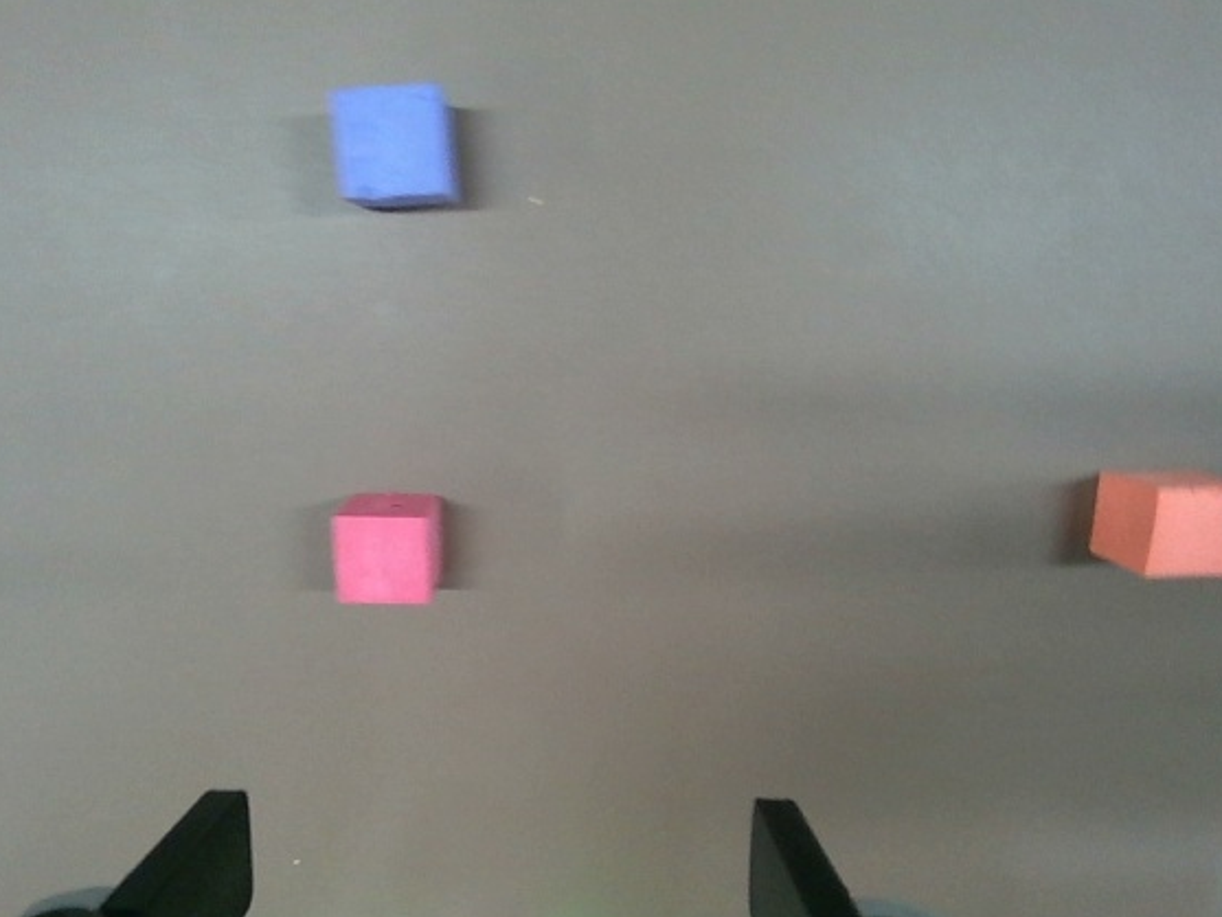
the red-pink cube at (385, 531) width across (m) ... 0.067
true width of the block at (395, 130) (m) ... 0.069
